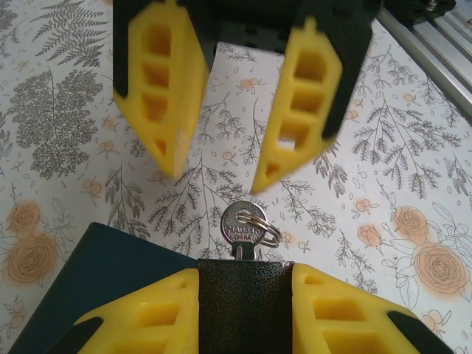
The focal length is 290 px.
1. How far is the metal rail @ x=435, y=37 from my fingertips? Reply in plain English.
Distance from the fingertips to the metal rail @ x=435, y=37: 0.39 meters.
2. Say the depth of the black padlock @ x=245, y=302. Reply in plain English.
In this image, the depth of the black padlock @ x=245, y=302 is roughly 0.09 meters.
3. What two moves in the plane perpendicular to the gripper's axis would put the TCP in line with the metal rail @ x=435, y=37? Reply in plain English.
Aligning the claw with the metal rail @ x=435, y=37 in the gripper frame takes 0.23 meters right and 0.07 meters up.
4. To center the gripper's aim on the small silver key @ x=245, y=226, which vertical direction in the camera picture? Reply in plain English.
For pointing at the small silver key @ x=245, y=226, the required shift in the wrist image is up.
